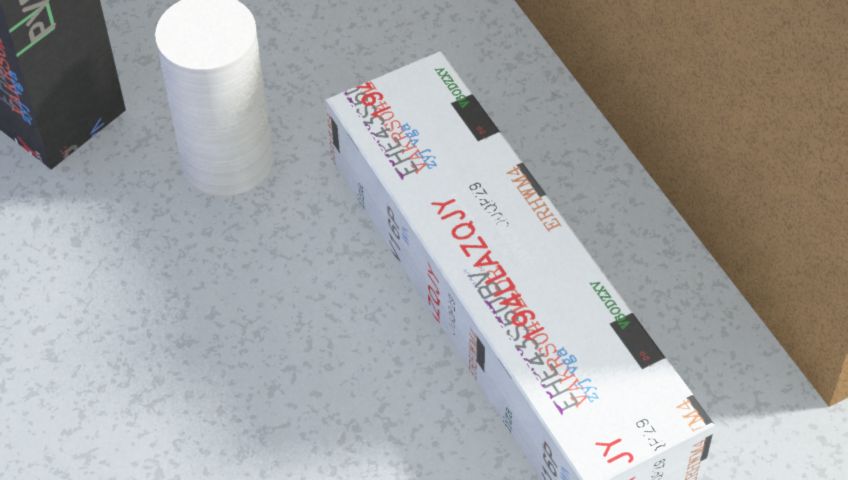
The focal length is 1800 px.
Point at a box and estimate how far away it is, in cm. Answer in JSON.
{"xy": [513, 283], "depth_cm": 59.5}
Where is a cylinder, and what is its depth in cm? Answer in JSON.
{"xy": [216, 94], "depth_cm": 61.6}
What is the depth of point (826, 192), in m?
0.55
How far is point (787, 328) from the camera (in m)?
0.61
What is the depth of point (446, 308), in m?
0.61
